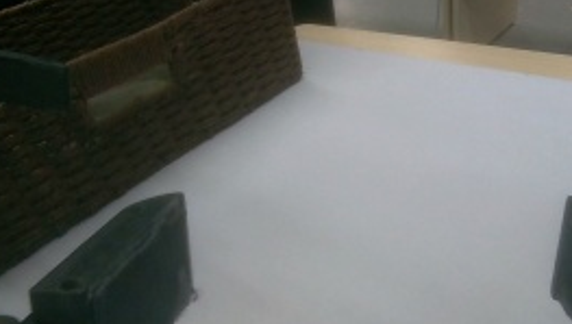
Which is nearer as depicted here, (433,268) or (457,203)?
(433,268)

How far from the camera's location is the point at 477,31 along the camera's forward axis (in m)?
1.909

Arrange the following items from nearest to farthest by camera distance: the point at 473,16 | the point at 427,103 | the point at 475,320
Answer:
1. the point at 475,320
2. the point at 427,103
3. the point at 473,16

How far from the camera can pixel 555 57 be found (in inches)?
19.27

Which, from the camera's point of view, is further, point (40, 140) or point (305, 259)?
point (40, 140)

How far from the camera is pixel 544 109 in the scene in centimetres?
38.1

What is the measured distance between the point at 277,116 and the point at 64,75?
25.0 cm

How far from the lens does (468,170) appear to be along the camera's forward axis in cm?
33.8

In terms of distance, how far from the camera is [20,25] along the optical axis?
21.92 inches

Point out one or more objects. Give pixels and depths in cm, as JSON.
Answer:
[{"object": "basket", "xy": [138, 57], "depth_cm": 38.9}]

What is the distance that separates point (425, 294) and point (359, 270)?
0.043m

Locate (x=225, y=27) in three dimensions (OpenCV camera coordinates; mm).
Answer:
(-53, -121, 439)

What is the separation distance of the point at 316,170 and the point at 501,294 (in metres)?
0.176

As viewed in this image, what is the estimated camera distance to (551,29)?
202.5 centimetres

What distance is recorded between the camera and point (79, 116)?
1.218 ft

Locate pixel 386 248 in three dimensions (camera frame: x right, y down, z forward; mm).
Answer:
(64, 55, 294)

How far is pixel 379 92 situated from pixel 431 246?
218mm

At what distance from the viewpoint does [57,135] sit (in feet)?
1.196
